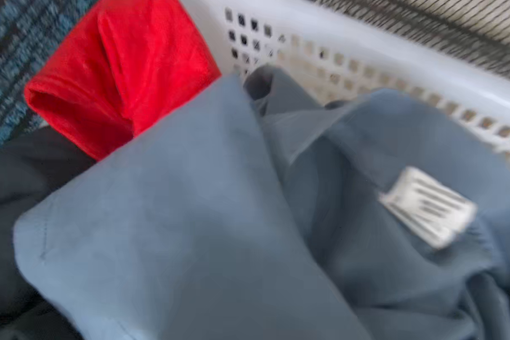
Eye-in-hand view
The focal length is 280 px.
Query: Would you say the small white label or the red garment is farther from the camera?
Result: red garment
Query: What depth does the camera see the white perforated basket at? [inches] Round it.
Result: 6
Query: How much distance lies between the red garment at (118, 66) and the small white label at (428, 206), point to point? [inches] Round it.
Result: 8
Query: Tell me how long the small white label is, end to end. [inches] Round it.
Result: 1
